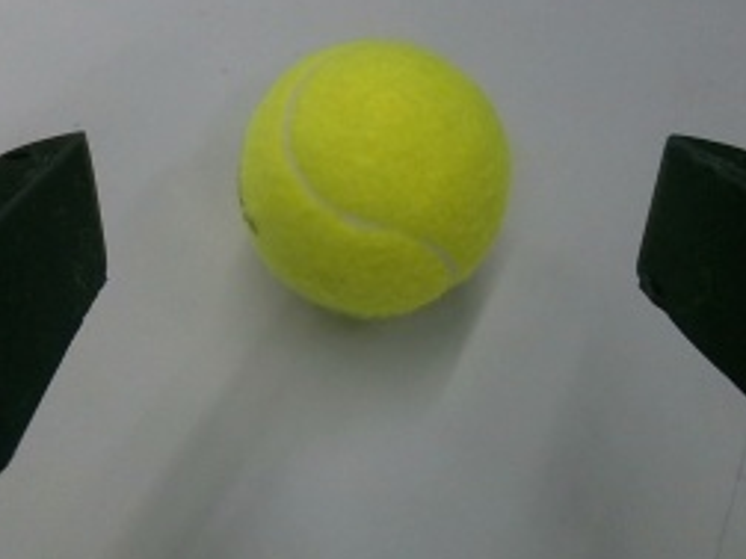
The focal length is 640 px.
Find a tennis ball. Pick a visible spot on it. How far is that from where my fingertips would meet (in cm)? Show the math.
Where the fingertips would meet: pixel (359, 194), depth ≈ 10.8 cm
Tennis ball: pixel (377, 152), depth ≈ 13.1 cm
Forward = object depth − fingertip depth = 13.1 − 10.8 = 2.3 cm
Right of the fingertips ≈ 0.5 cm
Down from the fingertips ≈ -1.0 cm
Straight-line distance = √(forward² + right² + down²) = √(2.3² + 0.5² + (-1.0)²) = 2.6 cm
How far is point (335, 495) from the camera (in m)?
0.153
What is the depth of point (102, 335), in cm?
16.7
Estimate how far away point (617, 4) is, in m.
0.258
